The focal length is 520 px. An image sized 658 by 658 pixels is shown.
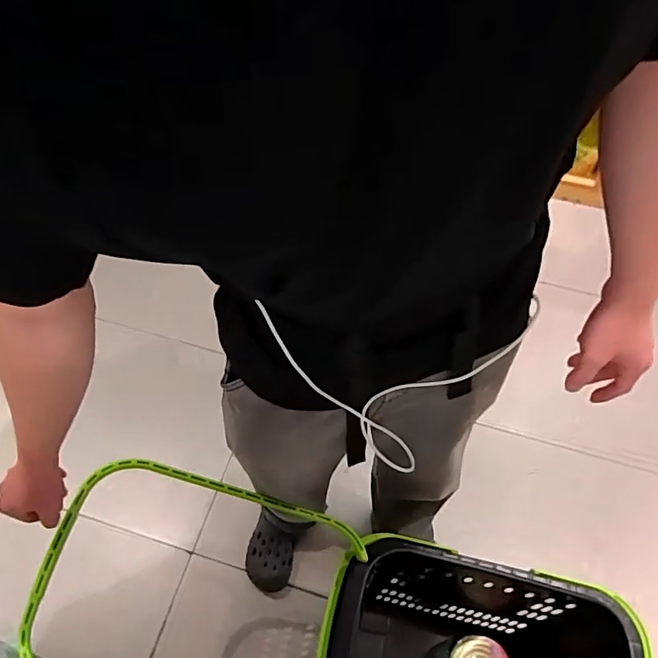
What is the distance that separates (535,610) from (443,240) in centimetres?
91.0

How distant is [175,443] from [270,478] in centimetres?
89.7

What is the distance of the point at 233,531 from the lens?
1278 millimetres

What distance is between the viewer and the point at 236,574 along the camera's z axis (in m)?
1.214

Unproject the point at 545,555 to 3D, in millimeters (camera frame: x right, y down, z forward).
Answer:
(591, 641, 1383)

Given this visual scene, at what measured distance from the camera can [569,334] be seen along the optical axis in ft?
5.560

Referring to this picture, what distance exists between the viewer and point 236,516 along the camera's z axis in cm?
129.6

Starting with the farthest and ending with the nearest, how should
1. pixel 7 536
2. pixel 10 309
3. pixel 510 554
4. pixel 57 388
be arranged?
pixel 510 554
pixel 7 536
pixel 57 388
pixel 10 309

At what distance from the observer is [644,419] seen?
1.612 metres

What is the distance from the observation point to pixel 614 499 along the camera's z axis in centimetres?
148.3

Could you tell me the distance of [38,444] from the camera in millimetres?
540

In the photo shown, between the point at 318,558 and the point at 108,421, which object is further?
the point at 108,421

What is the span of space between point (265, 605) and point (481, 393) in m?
0.831

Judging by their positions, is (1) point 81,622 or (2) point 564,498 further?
(2) point 564,498

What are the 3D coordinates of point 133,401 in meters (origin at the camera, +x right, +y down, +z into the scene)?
(-0.609, 0.241, 1.535)

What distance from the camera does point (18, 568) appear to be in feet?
3.988

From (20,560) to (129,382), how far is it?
1.920ft

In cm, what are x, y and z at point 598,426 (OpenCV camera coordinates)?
(80.3, 32.0, 160.1)

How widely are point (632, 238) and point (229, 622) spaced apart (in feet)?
3.746

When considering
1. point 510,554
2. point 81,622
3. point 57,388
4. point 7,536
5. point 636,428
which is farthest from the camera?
point 636,428

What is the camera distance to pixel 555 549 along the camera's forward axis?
4.568ft

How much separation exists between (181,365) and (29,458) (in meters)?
1.142

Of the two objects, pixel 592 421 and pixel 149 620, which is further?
pixel 592 421
